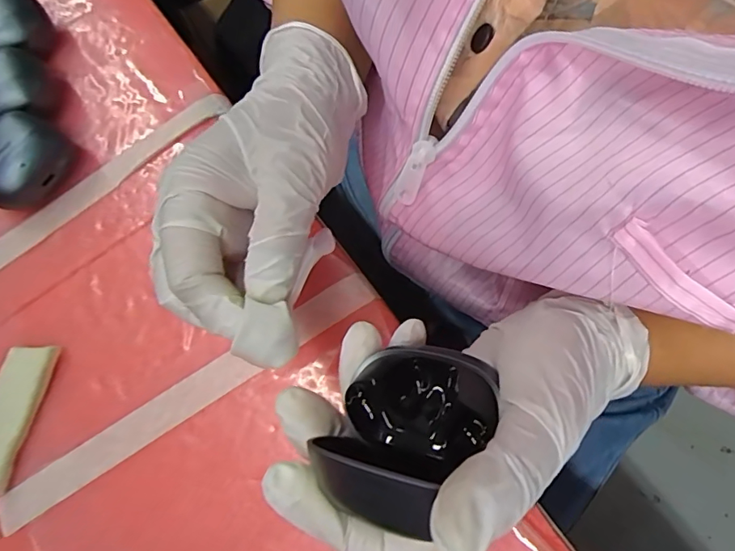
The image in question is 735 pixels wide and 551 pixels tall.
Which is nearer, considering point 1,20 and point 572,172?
point 572,172

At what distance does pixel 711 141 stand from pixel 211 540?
26.3cm

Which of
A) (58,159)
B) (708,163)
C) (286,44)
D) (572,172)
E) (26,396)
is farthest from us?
(58,159)

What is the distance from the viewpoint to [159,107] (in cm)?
33.4

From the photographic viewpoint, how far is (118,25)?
362 mm

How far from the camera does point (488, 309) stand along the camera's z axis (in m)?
0.27

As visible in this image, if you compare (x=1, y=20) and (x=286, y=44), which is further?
(x=1, y=20)

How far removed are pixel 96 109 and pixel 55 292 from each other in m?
0.12

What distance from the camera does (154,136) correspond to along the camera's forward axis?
1.064 feet

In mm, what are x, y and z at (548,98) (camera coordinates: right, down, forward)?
(62, -60, 155)

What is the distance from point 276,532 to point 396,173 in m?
0.18

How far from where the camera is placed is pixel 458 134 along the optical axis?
0.18m

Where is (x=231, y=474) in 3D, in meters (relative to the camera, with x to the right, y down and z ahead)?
(-0.064, 0.097, 0.251)

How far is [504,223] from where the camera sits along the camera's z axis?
0.582ft

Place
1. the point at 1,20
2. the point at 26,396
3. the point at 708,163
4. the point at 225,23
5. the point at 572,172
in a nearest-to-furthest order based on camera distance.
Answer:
the point at 708,163 → the point at 572,172 → the point at 26,396 → the point at 1,20 → the point at 225,23

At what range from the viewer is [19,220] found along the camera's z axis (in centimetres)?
32.4

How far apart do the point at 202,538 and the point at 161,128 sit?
237 millimetres

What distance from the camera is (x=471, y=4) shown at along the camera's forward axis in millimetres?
171

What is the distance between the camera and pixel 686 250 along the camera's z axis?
0.425 ft

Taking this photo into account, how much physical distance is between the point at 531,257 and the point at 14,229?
30.7cm

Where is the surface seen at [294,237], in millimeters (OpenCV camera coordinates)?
(-26, -15, 189)

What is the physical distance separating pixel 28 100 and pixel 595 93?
337 mm

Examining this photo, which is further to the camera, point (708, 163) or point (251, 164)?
point (251, 164)
